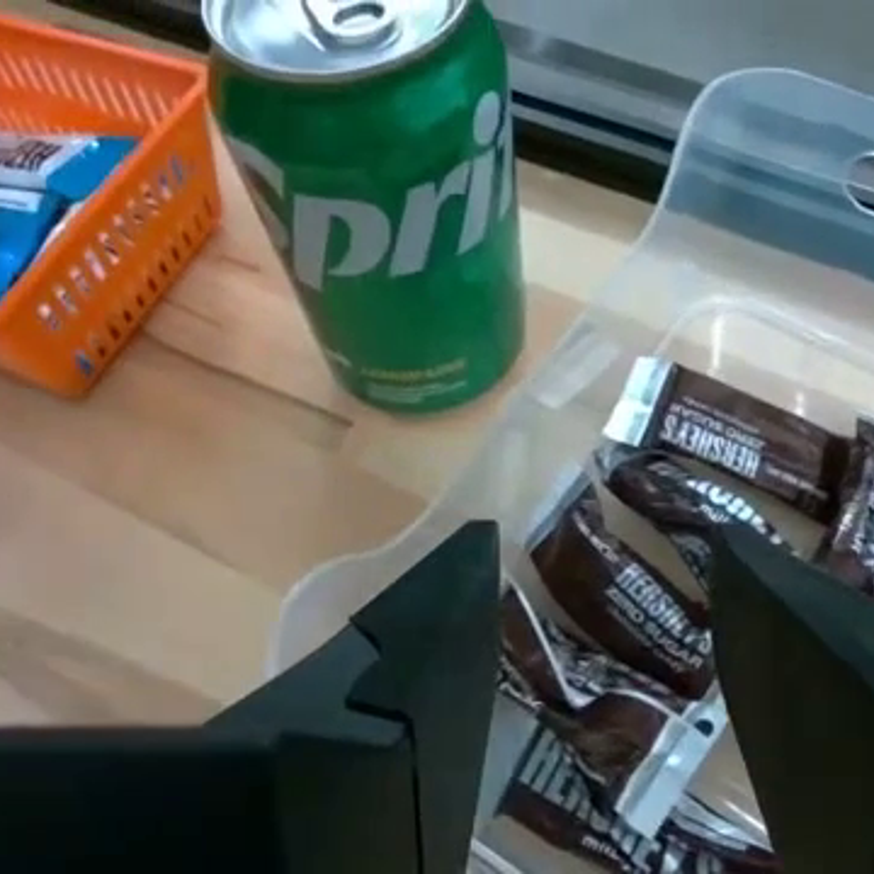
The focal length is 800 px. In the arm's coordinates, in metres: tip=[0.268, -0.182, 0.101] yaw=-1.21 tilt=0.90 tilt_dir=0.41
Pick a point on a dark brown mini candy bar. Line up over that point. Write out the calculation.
Dark brown mini candy bar: at (683, 413)
Going straight down, the gripper lands at: (621, 702)
Gap right in the picture ≈ 0.022 m
Gap up in the picture ≈ 0.080 m
Picture right, in the arm's axes = (cos(yaw), sin(yaw)) = (cos(-1.21), sin(-1.21)) = (0.353, -0.936)
Picture up, in the arm's axes = (-sin(yaw), cos(yaw)) = (0.936, 0.353)
Move = gap right × picture right + gap up × picture up = 0.022 × (0.353, -0.936) + 0.080 × (0.936, 0.353) = (0.083, 0.008) m
Target = tip + move = (0.268, -0.182) + (0.083, 0.008) = (0.351, -0.174) m
Distance to move = √(0.083² + 0.008²) = 0.083 m
Lined up before the move (within 0.02 m)? 0.083 ≥ 0.02, so no
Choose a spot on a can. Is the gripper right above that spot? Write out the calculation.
Can: at (360, 83)
Going straight down, the gripper lands at: (621, 702)
Gap right in the picture ≈ -0.045 m
Gap up in the picture ≈ 0.092 m
Picture right, in the arm's axes = (cos(yaw), sin(yaw)) = (cos(-1.21), sin(-1.21)) = (0.353, -0.936)
Picture up, in the arm's axes = (-sin(yaw), cos(yaw)) = (0.936, 0.353)
Move = gap right × picture right + gap up × picture up = -0.045 × (0.353, -0.936) + 0.092 × (0.936, 0.353) = (0.070, 0.075) m
Target = tip + move = (0.268, -0.182) + (0.070, 0.075) = (0.338, -0.107) m
Distance to move = √(0.070² + 0.075²) = 0.103 m
Lined up (within 0.02 m)? 0.103 ≥ 0.02, so no
